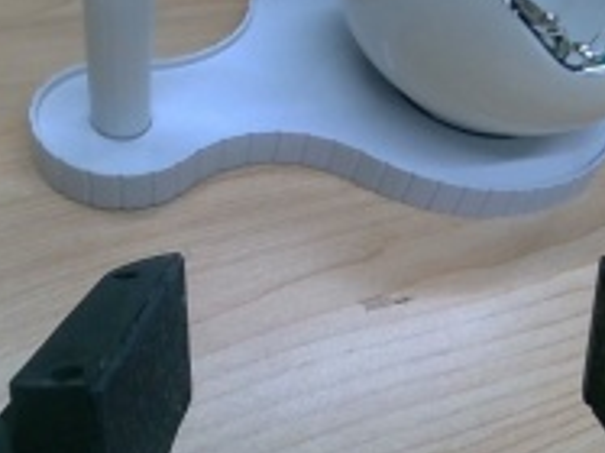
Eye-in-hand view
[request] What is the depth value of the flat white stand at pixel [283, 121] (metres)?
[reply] 0.257
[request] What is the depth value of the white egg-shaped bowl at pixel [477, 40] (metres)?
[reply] 0.215
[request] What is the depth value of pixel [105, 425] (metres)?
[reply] 0.070
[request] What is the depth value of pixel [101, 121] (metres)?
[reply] 0.234
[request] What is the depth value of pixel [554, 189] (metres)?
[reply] 0.268
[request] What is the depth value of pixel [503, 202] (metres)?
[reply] 0.263
